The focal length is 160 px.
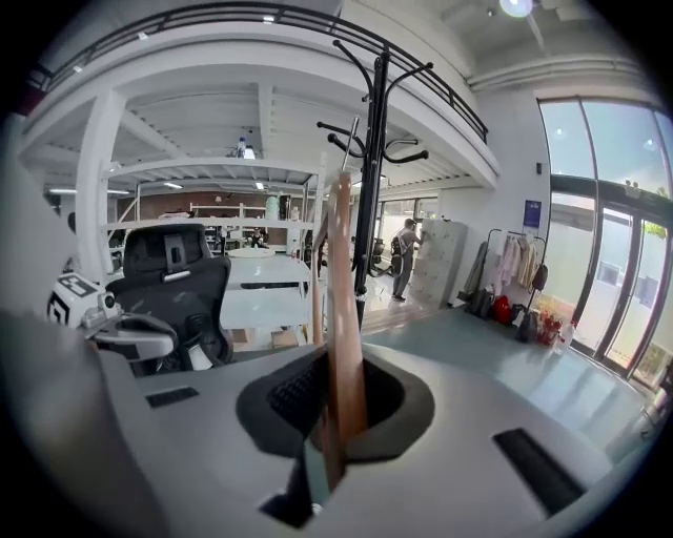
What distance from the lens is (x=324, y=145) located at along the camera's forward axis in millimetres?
2494

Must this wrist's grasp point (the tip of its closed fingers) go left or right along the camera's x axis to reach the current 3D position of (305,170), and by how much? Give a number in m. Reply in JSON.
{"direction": "left", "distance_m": 0.237}

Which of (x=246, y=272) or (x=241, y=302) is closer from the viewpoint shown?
(x=246, y=272)

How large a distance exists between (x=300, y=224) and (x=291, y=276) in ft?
1.417

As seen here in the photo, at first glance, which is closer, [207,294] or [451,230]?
[207,294]

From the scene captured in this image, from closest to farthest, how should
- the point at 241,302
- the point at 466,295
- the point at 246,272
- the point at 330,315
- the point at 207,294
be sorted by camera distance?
the point at 330,315
the point at 207,294
the point at 246,272
the point at 241,302
the point at 466,295

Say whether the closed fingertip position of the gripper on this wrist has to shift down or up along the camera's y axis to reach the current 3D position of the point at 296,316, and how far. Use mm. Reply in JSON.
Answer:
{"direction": "down", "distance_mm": 416}

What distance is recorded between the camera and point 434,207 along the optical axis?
11.598 ft

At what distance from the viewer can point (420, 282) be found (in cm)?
344.1

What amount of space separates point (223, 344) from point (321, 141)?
10.168 ft

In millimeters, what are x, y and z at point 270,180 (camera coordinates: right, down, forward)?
(-697, -889, 1457)

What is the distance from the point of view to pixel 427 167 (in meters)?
2.716

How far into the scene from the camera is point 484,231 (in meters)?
2.375

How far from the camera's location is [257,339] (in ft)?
5.020

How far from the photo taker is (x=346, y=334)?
87 mm

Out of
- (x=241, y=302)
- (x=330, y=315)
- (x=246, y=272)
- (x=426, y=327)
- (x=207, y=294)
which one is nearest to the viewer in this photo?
(x=330, y=315)

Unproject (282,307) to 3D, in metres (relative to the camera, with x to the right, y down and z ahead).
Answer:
(-0.557, 0.417, 1.511)

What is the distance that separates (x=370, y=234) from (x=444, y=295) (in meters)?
3.418

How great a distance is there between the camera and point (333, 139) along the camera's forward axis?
1.003ft

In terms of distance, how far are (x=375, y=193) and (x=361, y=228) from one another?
10.2 cm

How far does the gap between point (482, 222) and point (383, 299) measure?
2.571 m

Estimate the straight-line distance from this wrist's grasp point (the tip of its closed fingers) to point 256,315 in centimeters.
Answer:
149.4

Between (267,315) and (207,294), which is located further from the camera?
(267,315)

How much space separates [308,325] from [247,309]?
62.0 centimetres

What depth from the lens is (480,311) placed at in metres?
2.139

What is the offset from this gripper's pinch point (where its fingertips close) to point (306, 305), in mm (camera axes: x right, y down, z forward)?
(-317, 353, 1479)

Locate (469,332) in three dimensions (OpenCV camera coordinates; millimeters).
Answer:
(1868, 951, 1776)
